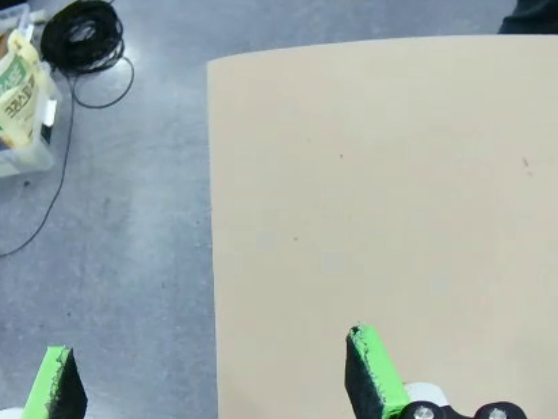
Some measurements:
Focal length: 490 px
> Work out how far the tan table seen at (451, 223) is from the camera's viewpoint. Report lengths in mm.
roughly 438 millimeters
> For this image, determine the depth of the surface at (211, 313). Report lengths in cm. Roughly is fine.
roughly 129 centimeters
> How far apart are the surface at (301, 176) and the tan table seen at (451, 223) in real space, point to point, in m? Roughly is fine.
roughly 0.15 meters
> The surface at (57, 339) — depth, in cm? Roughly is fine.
roughly 129 centimeters
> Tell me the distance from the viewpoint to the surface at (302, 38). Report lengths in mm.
roughly 1636 millimeters
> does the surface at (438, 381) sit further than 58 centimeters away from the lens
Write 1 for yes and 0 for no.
0
